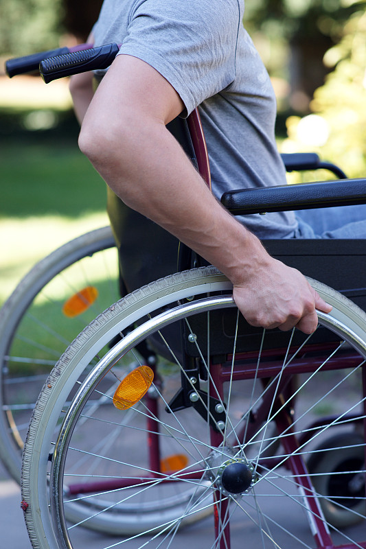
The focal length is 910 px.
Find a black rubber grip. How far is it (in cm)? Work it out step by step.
Location: (77, 62)
Opposite edges: (40, 72), (118, 51)
Apparent span = √((118 - 40)² + (72 - 51)²) = 81 px
Physical span ≈ 11.5 cm
Depth = focal length × physical span / apparent span = 910 × 11.5 / 81 = 129.2 cm
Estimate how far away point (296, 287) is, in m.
1.305
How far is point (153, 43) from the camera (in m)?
1.217
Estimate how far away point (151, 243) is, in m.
1.456
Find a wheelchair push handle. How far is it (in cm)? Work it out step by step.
Location: (36, 60)
Opposite edges: (5, 70), (90, 44)
Apparent span = √((90 - 5)² + (70 - 44)²) = 89 px
Physical span ≈ 15.0 cm
Depth = focal length × physical span / apparent span = 910 × 15.0 / 89 = 153.4 cm
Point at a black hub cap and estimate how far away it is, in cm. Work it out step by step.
Location: (236, 477)
Opposite edges: (224, 489), (248, 466)
Apparent span = √((248 - 224)² + (489 - 466)²) = 33 px
Physical span ≈ 4.8 cm
Depth = focal length × physical span / apparent span = 910 × 4.8 / 33 = 132.4 cm
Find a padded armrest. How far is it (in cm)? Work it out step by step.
Location: (309, 163)
Opposite edges: (281, 157), (346, 176)
Apparent span = √((346 - 281)² + (176 - 157)²) = 68 px
Physical span ≈ 13.2 cm
Depth = focal length × physical span / apparent span = 910 × 13.2 / 68 = 176.6 cm
